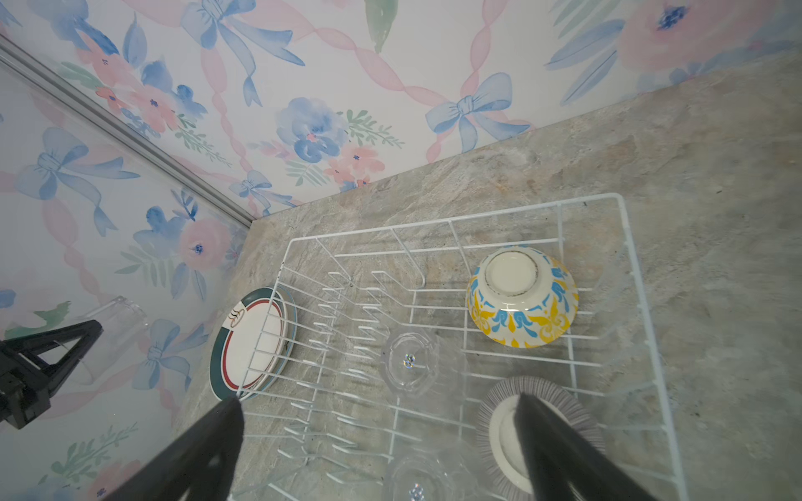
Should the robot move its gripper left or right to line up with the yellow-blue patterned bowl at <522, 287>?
Right
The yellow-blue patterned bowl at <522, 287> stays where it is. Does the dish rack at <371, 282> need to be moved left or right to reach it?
Right
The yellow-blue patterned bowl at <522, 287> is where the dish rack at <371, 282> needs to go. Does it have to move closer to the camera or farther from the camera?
Closer
